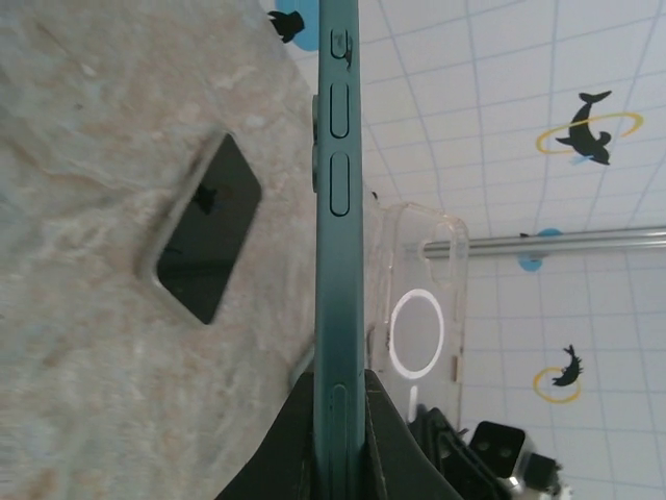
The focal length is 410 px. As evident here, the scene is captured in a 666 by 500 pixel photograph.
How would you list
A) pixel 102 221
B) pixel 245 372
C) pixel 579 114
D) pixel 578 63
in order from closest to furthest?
pixel 102 221 → pixel 245 372 → pixel 578 63 → pixel 579 114

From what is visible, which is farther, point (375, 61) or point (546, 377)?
point (546, 377)

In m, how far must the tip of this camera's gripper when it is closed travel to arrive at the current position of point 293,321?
0.342

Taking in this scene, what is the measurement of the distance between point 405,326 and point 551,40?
1.283 ft

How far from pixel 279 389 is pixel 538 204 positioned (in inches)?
23.93

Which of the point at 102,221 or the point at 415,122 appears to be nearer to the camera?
the point at 102,221

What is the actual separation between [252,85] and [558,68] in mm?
355

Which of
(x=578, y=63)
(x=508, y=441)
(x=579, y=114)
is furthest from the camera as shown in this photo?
(x=579, y=114)

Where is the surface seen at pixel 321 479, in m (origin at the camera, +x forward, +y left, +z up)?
(0.064, 0.002, -0.036)

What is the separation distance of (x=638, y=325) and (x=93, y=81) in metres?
0.929

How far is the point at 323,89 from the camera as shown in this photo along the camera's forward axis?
80 millimetres

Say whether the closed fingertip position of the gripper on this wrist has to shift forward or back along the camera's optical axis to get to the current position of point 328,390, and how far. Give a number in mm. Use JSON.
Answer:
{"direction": "back", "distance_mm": 28}

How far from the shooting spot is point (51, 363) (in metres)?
0.200

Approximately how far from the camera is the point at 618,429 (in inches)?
28.51

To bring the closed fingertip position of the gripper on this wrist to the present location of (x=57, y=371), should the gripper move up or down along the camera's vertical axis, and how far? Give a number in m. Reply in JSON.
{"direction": "down", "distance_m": 0.027}

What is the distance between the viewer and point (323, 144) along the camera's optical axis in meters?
0.077

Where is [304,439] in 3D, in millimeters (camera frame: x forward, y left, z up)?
(65, 4, -30)

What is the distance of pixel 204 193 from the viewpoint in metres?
0.295

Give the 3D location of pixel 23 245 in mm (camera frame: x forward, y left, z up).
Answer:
(192, 147, 3)

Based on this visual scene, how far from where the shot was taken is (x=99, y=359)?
224 mm

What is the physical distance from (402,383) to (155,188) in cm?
20.0

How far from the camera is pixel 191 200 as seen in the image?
28.1 centimetres

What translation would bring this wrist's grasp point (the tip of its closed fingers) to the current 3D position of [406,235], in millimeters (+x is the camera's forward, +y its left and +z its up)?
(145, -42, 42)

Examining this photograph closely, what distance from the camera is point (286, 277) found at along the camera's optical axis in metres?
0.424

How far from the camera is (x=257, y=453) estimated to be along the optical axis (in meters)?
0.061

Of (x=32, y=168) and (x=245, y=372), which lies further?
(x=245, y=372)

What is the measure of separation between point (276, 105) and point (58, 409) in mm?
331
